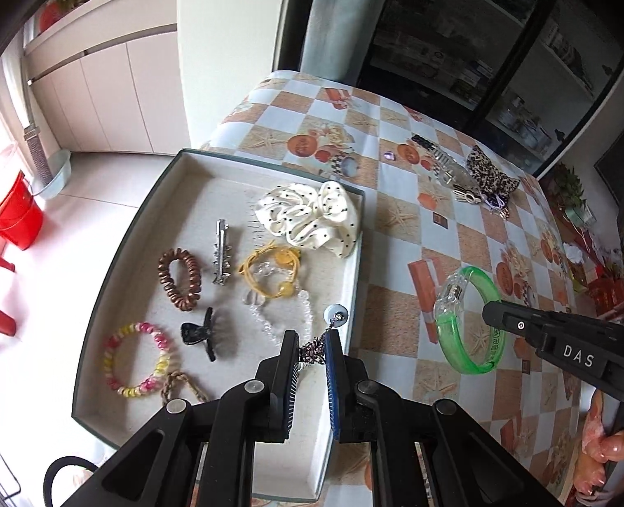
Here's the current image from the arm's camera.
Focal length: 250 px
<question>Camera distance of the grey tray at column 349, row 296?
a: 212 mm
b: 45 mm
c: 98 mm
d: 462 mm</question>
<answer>a</answer>
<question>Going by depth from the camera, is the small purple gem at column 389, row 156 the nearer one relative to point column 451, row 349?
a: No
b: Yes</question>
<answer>a</answer>
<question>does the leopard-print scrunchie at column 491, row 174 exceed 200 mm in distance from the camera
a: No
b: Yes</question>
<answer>b</answer>
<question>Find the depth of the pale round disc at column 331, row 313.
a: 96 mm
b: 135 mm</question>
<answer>b</answer>
